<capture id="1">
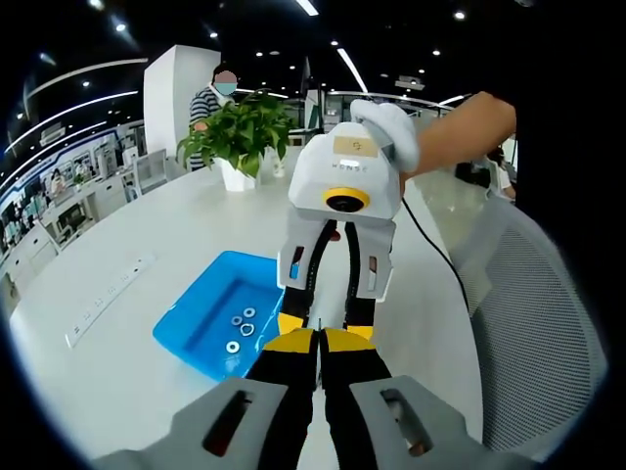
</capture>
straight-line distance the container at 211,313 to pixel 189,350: 6.3 cm
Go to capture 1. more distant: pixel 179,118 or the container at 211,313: pixel 179,118
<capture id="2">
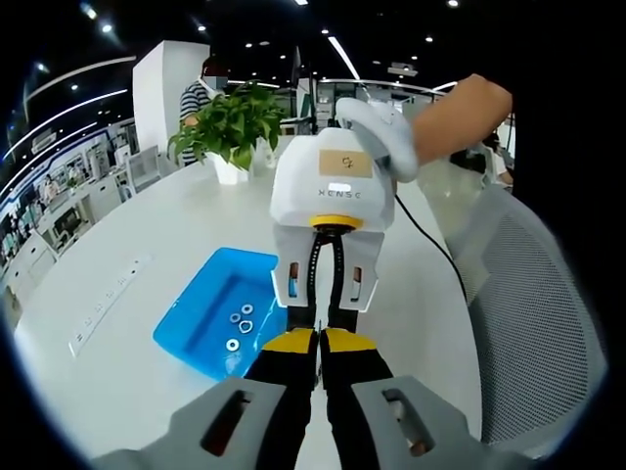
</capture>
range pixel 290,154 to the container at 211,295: 23.6 cm
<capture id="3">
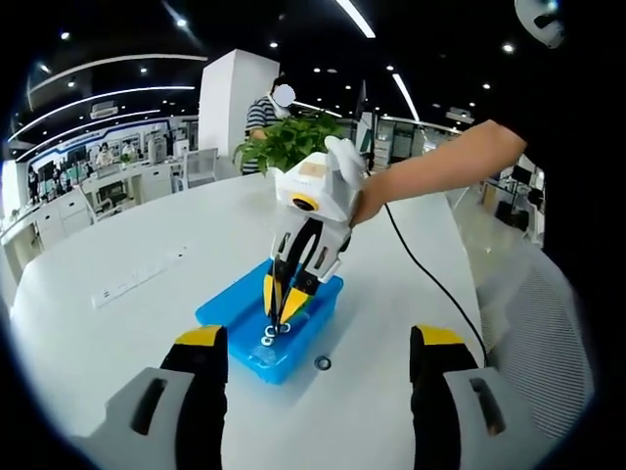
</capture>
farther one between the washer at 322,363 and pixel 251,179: pixel 251,179
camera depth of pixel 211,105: 259.3 cm
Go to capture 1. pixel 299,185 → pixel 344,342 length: 8.9 cm
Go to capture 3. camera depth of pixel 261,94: 282.8 cm
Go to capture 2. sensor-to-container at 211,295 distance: 25.2 cm
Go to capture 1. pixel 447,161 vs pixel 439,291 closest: pixel 447,161
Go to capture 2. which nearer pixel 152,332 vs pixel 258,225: pixel 152,332
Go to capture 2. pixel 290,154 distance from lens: 10.3 cm
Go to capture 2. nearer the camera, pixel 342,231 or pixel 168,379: pixel 342,231
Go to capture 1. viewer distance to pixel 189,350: 18.5 cm
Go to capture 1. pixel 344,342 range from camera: 8.9 cm
